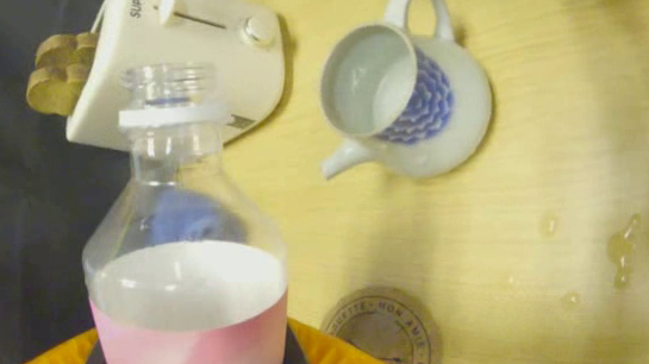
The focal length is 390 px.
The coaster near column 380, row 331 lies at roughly 25.8 cm from the camera.
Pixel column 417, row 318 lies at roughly 24.0 cm from the camera.
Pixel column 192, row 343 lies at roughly 8.3 cm from the camera.
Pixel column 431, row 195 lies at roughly 25.6 cm from the camera.
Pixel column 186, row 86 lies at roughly 8.9 cm from the camera.
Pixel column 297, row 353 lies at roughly 11.5 cm from the camera.
